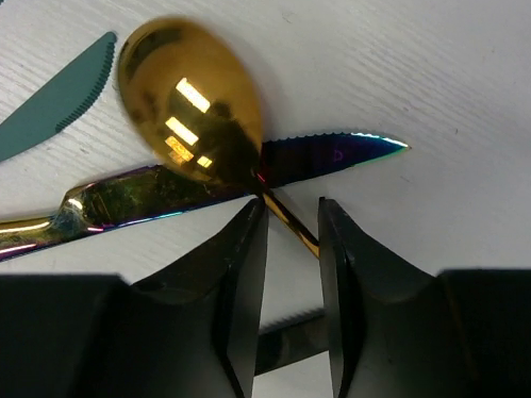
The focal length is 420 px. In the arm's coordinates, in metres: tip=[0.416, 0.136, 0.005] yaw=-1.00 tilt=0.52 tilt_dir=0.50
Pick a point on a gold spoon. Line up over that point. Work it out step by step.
Gold spoon: at (186, 90)
Spot straight below the gripper: (291, 206)
Gap right in the image ~ -0.031 m
Gap up in the image ~ 0.044 m
Image right, in the arm's axes = (cos(yaw), sin(yaw)) = (cos(-1.00), sin(-1.00)) = (0.540, -0.841)
Image up, in the arm's axes = (-sin(yaw), cos(yaw)) = (0.841, 0.540)
Move = gap right * image right + gap up * image up = -0.031 * (0.540, -0.841) + 0.044 * (0.841, 0.540) = (0.020, 0.050) m
New position = tip + move = (0.416, 0.136) + (0.020, 0.050) = (0.436, 0.186) m
Distance to move = sqrt(0.020**2 + 0.050**2) = 0.054 m
Lined up to begin with (within 0.02 m)? 0.054 >= 0.02, so no
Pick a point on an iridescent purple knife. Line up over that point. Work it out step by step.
Iridescent purple knife: at (147, 193)
Spot straight below the gripper: (291, 206)
Gap right in the image ~ -0.050 m
Gap up in the image ~ 0.007 m
Image right, in the arm's axes = (cos(yaw), sin(yaw)) = (cos(-1.00), sin(-1.00)) = (0.540, -0.841)
Image up, in the arm's axes = (-sin(yaw), cos(yaw)) = (0.841, 0.540)
Move = gap right * image right + gap up * image up = -0.050 * (0.540, -0.841) + 0.007 * (0.841, 0.540) = (-0.021, 0.046) m
New position = tip + move = (0.416, 0.136) + (-0.021, 0.046) = (0.395, 0.182) m
Distance to move = sqrt((-0.021)**2 + 0.046**2) = 0.051 m
Lined up to begin with (within 0.02 m)? 0.051 >= 0.02, so no
